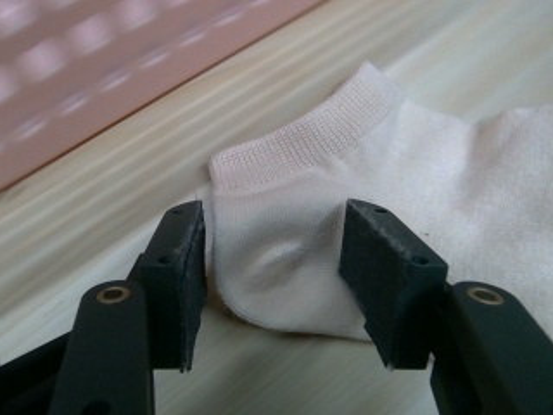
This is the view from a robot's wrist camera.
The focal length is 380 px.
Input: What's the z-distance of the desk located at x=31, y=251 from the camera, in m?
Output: About 0.115 m.
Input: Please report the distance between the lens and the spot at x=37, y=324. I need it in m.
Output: About 0.107 m.
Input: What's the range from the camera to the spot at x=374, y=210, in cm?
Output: About 9.2 cm.
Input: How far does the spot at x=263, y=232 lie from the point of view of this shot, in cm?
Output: About 10.3 cm.
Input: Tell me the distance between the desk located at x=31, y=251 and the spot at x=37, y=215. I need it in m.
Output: About 0.013 m.
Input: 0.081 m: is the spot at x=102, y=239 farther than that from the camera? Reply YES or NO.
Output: YES.
